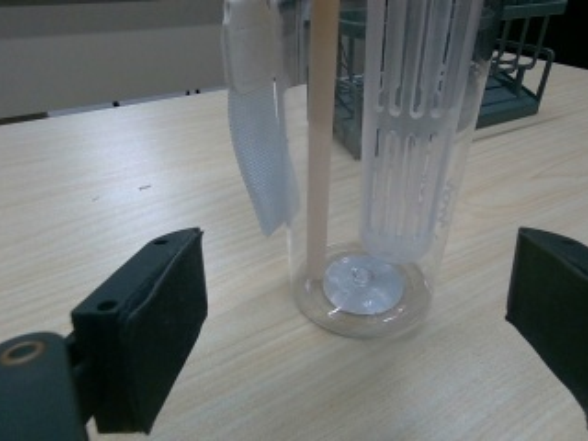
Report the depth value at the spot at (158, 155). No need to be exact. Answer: Roughly 14 inches.
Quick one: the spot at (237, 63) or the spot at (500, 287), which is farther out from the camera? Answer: The spot at (500, 287) sits farther back.
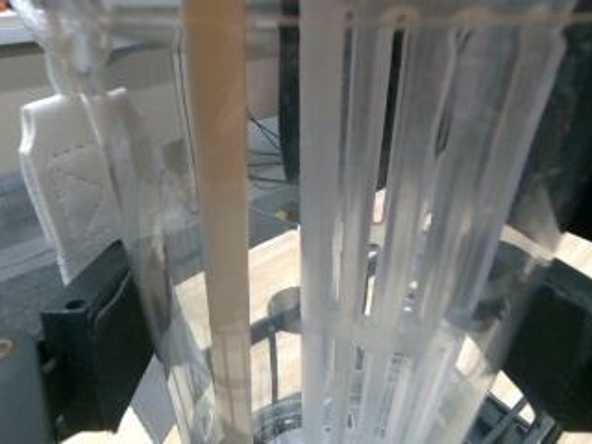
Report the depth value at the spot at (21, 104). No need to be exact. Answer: Roughly 45 inches.
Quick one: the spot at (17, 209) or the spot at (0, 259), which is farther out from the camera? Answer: The spot at (17, 209) sits farther back.
